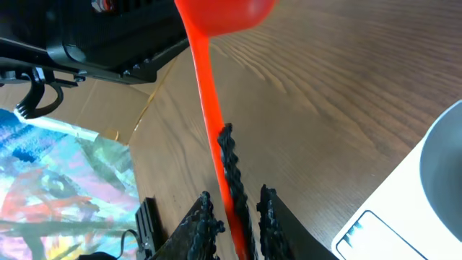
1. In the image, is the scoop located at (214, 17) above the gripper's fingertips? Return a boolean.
true
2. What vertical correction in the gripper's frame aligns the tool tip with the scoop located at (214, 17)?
up: 0.073 meters
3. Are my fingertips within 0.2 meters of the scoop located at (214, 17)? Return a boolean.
true
